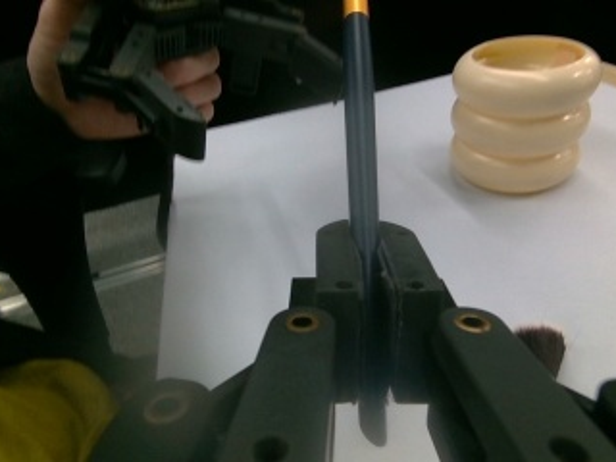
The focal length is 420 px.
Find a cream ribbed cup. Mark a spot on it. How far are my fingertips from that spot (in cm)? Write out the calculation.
Where the fingertips would meet: pixel (357, 254), depth: about 11.2 cm
Cream ribbed cup: pixel (524, 76), depth: about 28.2 cm
Forward = object depth - fingertip depth = 28.2 - 11.2 = 17.0 cm
Right of the fingertips: about 12.6 cm
Down from the fingertips: about -11.1 cm
Distance = sqrt(forward^2 + right^2 + down^2) = sqrt(17.0^2 + 12.6^2 + (-11.1)^2) = 23.9 cm
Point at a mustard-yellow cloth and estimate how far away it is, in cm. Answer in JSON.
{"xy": [29, 412], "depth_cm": 30.6}
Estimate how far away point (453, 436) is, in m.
0.065
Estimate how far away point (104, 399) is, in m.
0.333
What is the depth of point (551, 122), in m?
0.295
